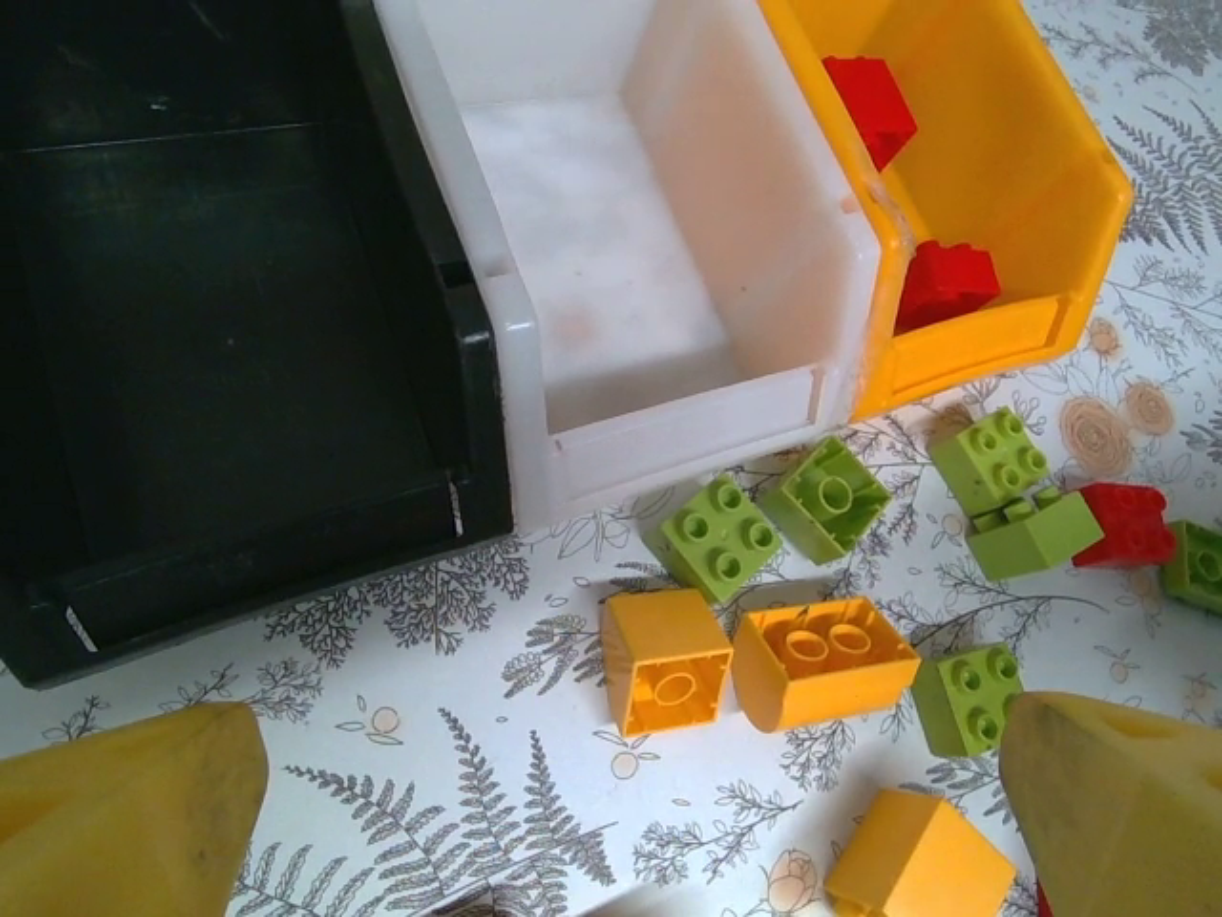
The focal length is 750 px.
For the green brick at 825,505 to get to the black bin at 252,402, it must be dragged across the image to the left.
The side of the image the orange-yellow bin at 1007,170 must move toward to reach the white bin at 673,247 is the left.
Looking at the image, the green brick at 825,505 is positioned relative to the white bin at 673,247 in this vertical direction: down.
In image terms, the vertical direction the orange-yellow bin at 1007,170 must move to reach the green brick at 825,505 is down.
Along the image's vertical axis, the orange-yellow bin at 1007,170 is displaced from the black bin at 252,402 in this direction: up.
